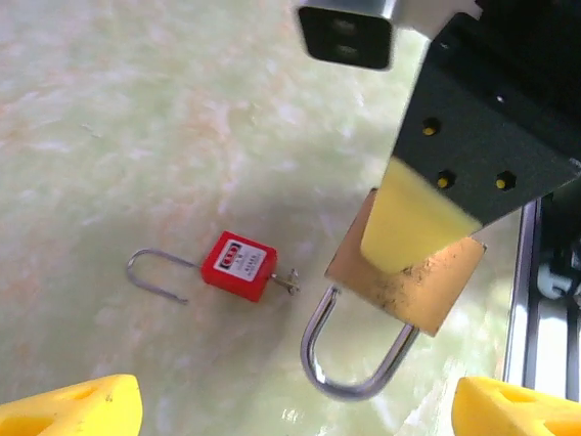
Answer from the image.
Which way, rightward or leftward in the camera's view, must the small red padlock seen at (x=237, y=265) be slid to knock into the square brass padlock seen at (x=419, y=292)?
Rightward
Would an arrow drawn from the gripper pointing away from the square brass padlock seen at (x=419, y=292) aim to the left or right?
Left
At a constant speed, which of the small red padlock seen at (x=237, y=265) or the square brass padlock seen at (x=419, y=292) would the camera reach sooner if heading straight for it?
The square brass padlock
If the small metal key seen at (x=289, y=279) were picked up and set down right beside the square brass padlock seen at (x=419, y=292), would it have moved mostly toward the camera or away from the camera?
Toward the camera
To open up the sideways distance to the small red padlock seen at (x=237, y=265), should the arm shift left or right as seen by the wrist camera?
Right
